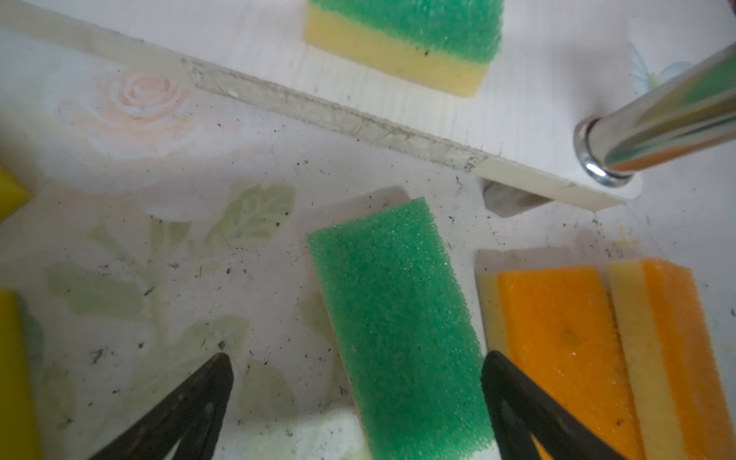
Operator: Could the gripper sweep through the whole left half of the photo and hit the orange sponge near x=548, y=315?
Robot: no
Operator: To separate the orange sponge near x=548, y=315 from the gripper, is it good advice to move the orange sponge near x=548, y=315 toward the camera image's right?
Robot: yes
